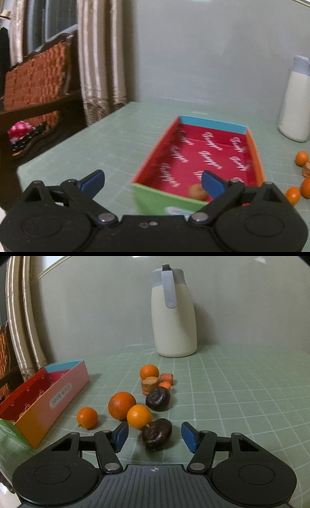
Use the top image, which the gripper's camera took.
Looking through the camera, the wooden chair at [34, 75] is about 80.0 centimetres away.
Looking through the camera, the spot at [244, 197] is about 7.8 centimetres away.
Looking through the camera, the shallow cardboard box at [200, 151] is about 32.7 centimetres away.
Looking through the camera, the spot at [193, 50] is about 54.6 centimetres away.
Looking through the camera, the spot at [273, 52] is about 40.9 centimetres away.
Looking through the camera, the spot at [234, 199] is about 7.0 centimetres away.
